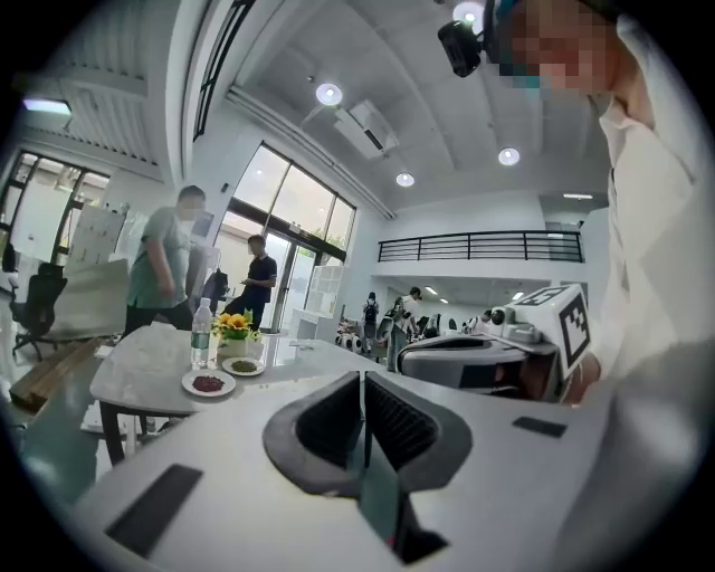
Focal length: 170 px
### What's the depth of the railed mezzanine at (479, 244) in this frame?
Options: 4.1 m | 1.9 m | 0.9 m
4.1 m

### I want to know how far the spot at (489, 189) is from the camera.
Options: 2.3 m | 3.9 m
3.9 m

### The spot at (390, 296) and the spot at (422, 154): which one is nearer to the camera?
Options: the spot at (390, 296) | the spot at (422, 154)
the spot at (422, 154)

